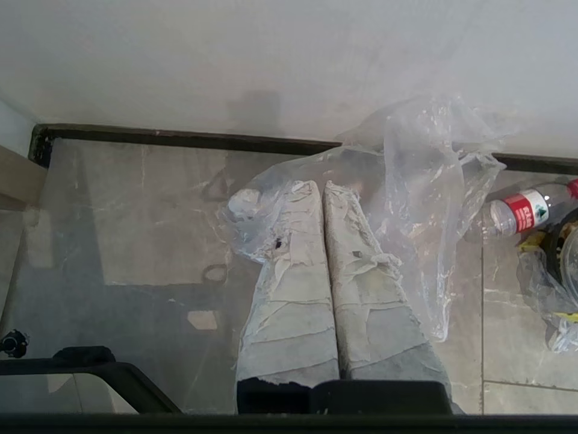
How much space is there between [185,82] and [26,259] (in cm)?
45.3

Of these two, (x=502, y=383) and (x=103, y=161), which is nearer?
(x=502, y=383)

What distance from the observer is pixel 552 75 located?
1.460 feet

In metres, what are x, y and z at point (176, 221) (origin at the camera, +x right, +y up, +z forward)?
(-0.203, -0.008, 0.700)

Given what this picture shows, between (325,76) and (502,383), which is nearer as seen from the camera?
(325,76)

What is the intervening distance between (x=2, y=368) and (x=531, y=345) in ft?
2.416

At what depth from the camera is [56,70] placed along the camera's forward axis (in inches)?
20.88

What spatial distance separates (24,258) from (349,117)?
0.621 meters

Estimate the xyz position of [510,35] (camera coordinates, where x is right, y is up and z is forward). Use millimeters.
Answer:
(221, 181, 388)

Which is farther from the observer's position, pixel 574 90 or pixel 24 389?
pixel 574 90

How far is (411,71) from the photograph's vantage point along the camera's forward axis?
1.515 ft

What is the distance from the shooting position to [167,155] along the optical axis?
73.0cm

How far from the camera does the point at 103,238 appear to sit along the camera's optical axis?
699 mm

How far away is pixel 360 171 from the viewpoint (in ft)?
2.217

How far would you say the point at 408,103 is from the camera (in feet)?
1.741

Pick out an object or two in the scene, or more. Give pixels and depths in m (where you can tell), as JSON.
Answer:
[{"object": "clear bottle", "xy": [531, 210]}, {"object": "black baseboard", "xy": [188, 138], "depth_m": 0.710}, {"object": "bag", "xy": [423, 180]}]

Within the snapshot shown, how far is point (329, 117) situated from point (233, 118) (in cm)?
15.5

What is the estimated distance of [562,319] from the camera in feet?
2.065
